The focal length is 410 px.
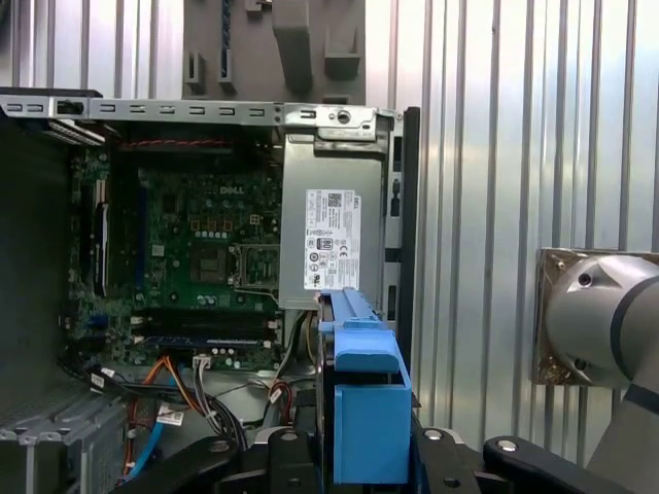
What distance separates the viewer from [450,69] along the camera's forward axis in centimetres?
47.6

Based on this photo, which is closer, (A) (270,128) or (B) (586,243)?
(A) (270,128)

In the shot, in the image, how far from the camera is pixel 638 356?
1.170 ft

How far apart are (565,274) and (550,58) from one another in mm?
255

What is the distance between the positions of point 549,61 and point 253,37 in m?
0.347

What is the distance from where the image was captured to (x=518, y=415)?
48.0 centimetres

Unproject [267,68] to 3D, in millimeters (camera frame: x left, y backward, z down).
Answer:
(69, -467, -210)

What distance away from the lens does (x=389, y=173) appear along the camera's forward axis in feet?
1.006

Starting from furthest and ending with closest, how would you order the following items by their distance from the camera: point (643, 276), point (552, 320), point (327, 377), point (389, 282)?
point (552, 320) → point (643, 276) → point (389, 282) → point (327, 377)

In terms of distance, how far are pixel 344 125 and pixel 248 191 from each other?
0.184m

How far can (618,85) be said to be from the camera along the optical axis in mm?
478

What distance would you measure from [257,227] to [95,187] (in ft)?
0.618

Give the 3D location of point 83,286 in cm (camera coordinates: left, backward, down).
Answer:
(27.3, -45.6, 3.9)

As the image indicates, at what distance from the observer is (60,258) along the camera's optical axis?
0.443 meters

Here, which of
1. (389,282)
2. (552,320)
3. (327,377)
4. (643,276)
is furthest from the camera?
(552,320)

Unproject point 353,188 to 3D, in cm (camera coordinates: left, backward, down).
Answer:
(-2.1, -31.6, -4.9)

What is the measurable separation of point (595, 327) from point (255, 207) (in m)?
0.371

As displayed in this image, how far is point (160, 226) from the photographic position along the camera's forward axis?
1.496 feet

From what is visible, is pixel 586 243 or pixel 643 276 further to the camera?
pixel 586 243

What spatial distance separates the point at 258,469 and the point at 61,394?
1.345 feet

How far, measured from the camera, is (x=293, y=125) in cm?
30.4

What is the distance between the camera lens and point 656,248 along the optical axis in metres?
0.480
